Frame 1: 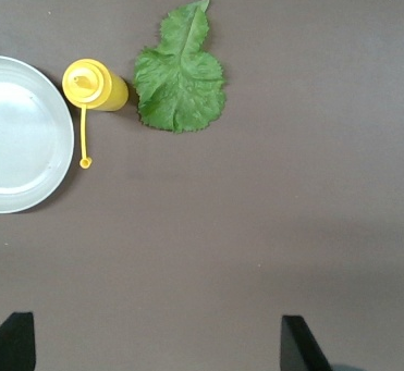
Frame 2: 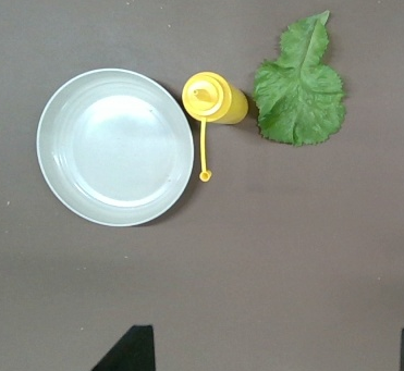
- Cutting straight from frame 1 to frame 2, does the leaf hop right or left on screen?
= right
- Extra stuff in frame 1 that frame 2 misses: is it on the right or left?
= right
